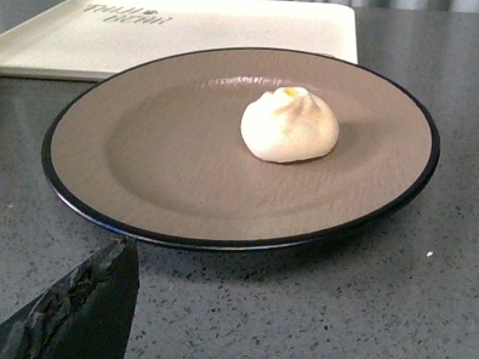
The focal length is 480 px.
<question>Is the plate at (146, 154) on the left or right of the gripper as seen in the photo? Answer in a sentence.</question>
<answer>For the plate at (146, 154), it's left.</answer>
<question>How far in front of the tool tip does the plate at (146, 154) sit along the approach axis, ignoring sideways offset? Tell me briefly.</question>
<answer>Looks like 6.9 in.</answer>
